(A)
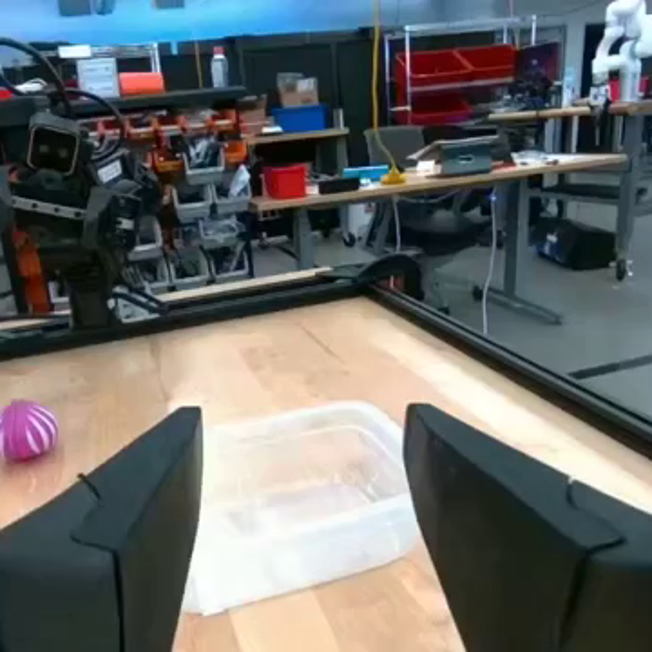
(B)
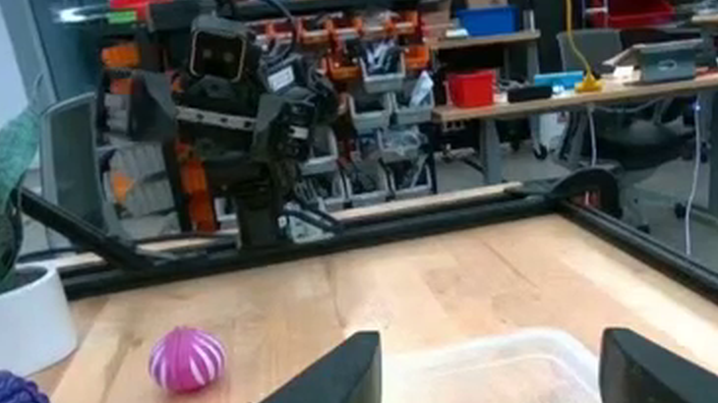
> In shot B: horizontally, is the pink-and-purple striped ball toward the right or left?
left
